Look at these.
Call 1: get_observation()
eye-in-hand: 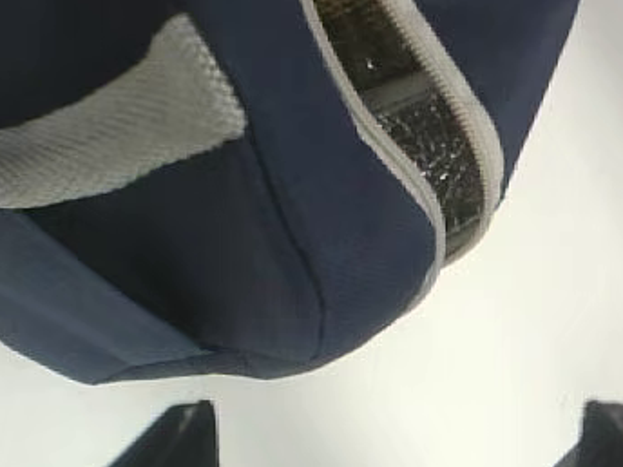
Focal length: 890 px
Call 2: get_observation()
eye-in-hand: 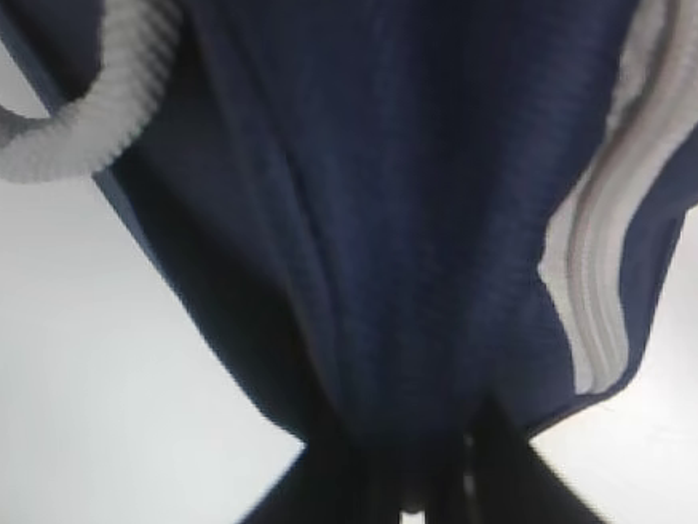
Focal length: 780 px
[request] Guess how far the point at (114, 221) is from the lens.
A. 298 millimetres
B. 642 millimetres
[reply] A
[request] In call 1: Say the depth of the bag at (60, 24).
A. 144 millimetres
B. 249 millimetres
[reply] A
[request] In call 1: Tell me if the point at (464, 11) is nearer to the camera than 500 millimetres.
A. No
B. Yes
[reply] B
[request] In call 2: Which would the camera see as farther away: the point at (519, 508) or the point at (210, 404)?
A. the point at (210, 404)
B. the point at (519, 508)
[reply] A
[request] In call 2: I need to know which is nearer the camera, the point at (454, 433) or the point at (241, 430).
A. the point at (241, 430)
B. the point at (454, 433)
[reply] B
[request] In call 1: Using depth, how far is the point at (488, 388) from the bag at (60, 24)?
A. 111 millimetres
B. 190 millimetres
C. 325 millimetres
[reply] C
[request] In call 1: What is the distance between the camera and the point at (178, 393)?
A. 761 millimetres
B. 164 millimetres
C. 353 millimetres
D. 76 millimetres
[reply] C
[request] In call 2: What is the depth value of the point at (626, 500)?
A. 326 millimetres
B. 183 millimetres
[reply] A
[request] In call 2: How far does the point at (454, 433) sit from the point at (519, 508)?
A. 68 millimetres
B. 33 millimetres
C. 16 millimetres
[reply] C
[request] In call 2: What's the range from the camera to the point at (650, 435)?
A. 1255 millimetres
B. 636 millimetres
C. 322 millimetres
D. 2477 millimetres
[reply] C
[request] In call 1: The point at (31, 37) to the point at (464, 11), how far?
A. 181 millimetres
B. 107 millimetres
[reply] B
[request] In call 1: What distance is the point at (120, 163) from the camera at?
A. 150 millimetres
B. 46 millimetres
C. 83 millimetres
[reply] A
